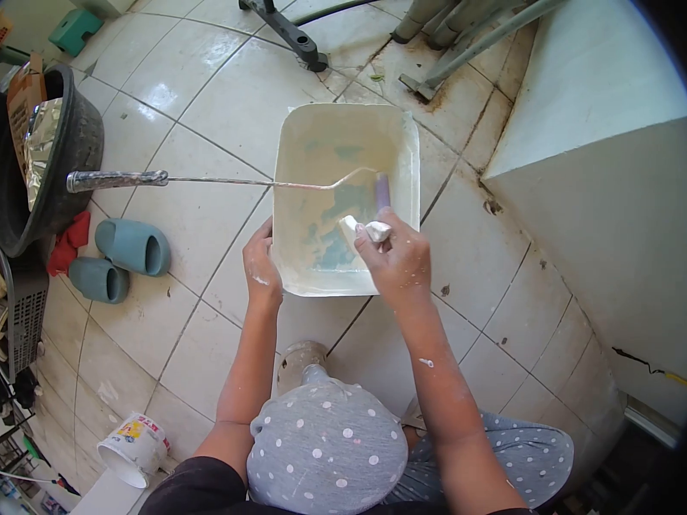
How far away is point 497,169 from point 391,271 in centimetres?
39.9

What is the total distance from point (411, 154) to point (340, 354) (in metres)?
0.435

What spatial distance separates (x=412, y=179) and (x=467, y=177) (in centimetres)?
23.4

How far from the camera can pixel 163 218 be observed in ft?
1.635

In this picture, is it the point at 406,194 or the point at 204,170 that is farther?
the point at 204,170

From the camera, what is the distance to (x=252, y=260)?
0.347 m

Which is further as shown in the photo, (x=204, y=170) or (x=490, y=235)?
(x=490, y=235)

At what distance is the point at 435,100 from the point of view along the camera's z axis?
52.7cm

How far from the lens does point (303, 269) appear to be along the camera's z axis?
0.525 metres

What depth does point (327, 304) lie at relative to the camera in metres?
0.522

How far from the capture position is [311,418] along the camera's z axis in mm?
177

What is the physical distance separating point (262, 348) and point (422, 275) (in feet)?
0.774

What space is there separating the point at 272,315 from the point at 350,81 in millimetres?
523

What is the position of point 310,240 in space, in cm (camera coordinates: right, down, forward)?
(-6.5, -3.4, 52.4)

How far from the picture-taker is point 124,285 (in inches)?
19.03

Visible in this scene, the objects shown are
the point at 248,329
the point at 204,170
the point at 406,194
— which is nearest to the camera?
the point at 248,329

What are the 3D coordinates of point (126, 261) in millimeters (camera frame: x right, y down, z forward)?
(-466, 10, 429)

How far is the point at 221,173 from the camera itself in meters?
0.502

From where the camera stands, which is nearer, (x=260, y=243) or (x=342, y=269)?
(x=260, y=243)

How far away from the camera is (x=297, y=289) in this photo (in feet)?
1.329

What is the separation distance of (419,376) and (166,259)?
1.749ft

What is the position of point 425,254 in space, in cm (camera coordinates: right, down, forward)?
(9.4, -0.3, 29.0)

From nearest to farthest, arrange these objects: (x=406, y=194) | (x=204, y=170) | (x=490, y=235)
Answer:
(x=406, y=194) → (x=204, y=170) → (x=490, y=235)
